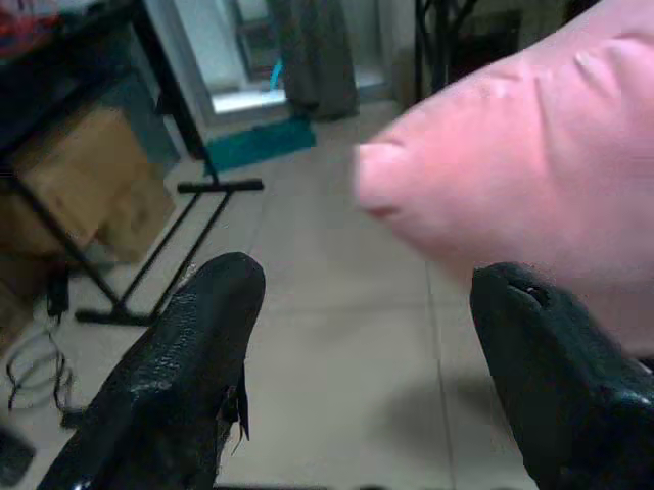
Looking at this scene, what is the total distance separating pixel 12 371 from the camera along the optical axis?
1.17 meters

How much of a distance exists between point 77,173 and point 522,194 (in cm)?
126.7

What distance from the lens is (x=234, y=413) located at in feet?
0.27

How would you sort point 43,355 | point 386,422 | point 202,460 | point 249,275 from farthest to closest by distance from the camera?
point 43,355, point 386,422, point 249,275, point 202,460

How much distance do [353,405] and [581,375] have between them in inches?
36.52

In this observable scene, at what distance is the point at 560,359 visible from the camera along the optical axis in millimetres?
65

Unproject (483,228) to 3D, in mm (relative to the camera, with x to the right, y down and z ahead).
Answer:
(94, -9, 257)

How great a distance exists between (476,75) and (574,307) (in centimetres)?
24.9

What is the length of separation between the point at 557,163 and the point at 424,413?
2.516ft

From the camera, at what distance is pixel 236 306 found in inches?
3.25

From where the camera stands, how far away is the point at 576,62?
0.24m

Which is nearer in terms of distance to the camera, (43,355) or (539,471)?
(539,471)

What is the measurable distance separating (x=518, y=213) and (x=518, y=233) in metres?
0.01

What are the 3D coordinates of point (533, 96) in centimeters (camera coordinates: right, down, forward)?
(12.1, -8.7, 24.8)

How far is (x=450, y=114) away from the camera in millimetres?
266

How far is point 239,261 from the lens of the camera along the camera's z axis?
0.305ft

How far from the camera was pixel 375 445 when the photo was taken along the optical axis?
857 mm

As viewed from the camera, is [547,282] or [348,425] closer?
[547,282]

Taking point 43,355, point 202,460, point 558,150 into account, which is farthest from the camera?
point 43,355

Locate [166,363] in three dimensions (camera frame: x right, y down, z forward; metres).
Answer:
(-0.025, 0.018, 0.062)

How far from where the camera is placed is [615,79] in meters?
0.22

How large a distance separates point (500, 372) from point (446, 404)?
884 millimetres

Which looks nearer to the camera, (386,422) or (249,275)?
(249,275)
